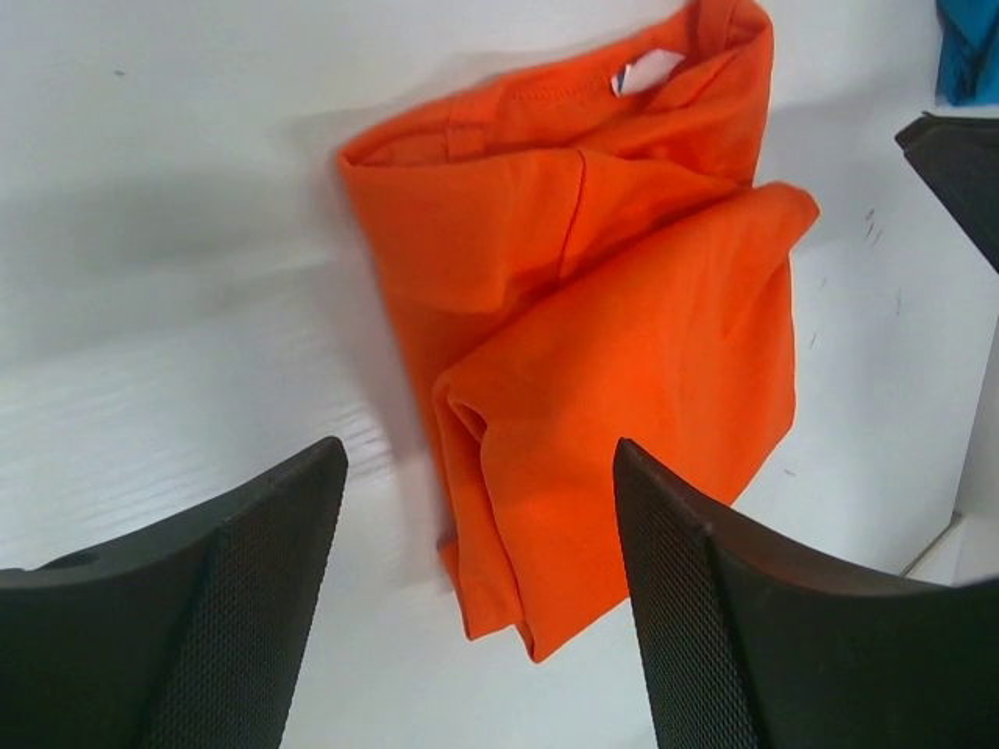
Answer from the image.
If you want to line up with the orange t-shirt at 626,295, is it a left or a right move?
Hmm, right.
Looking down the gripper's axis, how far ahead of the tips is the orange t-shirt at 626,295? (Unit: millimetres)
Estimated 75 mm.
